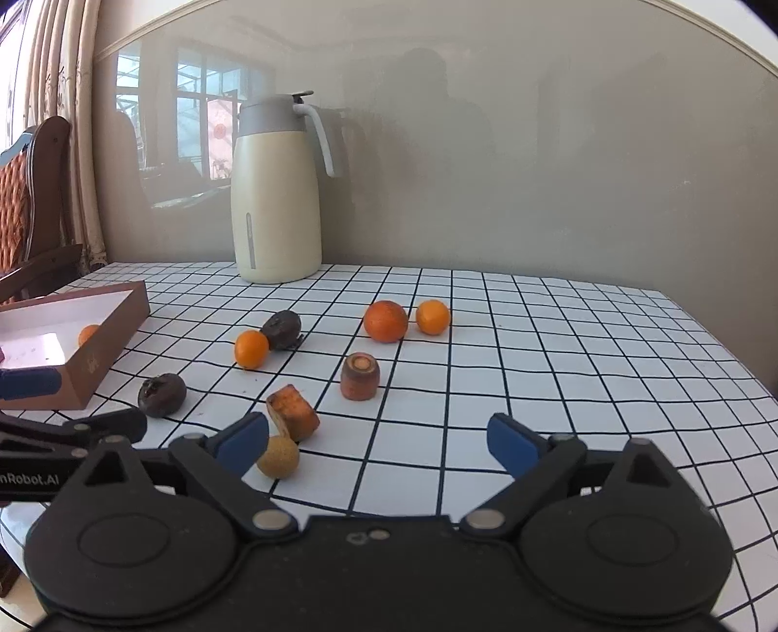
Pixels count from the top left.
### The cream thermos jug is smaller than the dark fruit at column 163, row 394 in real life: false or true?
false

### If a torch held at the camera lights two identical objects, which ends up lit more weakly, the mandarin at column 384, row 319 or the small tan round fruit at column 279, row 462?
the mandarin

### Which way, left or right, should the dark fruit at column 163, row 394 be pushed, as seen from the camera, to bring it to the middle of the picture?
right

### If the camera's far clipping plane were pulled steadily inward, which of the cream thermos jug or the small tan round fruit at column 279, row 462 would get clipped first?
the cream thermos jug

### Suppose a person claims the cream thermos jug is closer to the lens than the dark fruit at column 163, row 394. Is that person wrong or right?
wrong

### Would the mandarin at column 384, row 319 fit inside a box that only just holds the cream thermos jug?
yes

